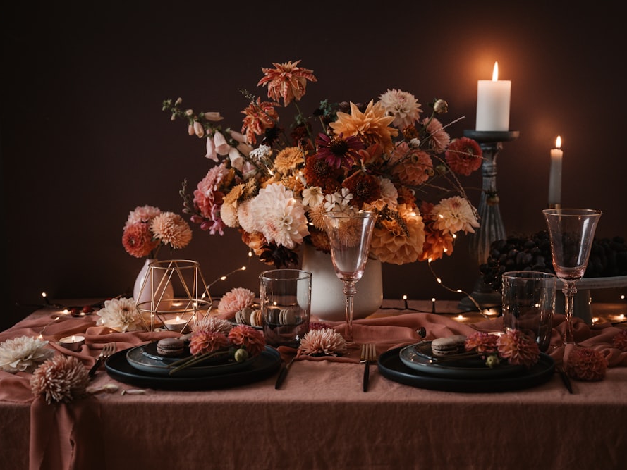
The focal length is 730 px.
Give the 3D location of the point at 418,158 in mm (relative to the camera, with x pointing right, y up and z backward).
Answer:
(200, 147, -1404)

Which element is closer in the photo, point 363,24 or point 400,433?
point 400,433

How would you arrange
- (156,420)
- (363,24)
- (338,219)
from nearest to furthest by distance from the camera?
1. (156,420)
2. (338,219)
3. (363,24)

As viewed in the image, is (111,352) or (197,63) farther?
(197,63)

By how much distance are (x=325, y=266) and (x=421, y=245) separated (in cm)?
19

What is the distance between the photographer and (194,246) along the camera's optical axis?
189 centimetres

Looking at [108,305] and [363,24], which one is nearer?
[108,305]

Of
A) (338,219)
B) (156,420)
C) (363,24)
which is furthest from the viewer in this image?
(363,24)

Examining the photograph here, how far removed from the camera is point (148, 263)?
1.57 m

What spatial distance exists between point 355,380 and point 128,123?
1026 millimetres

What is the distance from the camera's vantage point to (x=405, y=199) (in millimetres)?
1429

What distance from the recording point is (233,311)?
151cm

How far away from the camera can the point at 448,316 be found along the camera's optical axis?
1627 millimetres

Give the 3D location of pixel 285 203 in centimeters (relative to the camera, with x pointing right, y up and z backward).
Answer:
(-5, 6, -138)

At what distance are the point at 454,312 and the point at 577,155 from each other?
1.65ft

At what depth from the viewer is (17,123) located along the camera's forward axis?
1831mm

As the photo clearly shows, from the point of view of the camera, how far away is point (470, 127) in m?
1.80

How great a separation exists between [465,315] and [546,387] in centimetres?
55

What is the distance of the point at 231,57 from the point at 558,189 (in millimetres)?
835

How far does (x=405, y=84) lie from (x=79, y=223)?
2.93ft

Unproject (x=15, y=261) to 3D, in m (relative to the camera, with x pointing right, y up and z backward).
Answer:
(-0.77, -0.07, -1.89)

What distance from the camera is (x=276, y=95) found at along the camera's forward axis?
4.61 feet

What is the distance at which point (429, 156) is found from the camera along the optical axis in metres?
1.43
